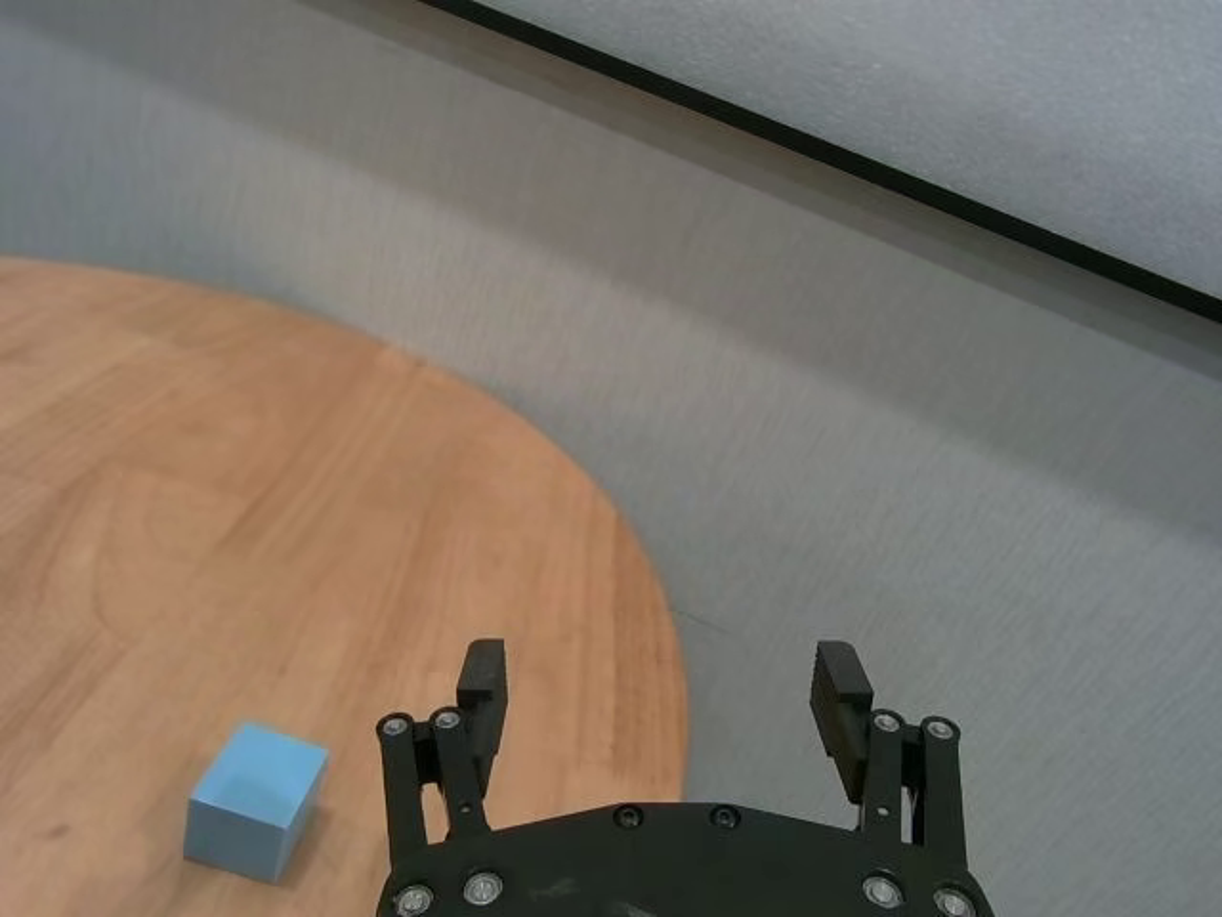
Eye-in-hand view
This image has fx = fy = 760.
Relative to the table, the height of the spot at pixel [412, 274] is 6 cm.
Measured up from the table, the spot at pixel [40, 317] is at 0 cm.
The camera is 25 cm above the table.
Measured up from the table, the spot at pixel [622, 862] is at 16 cm.
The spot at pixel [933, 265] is 20 cm above the table.
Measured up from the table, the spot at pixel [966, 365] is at 15 cm.
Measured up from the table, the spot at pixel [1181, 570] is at 8 cm.
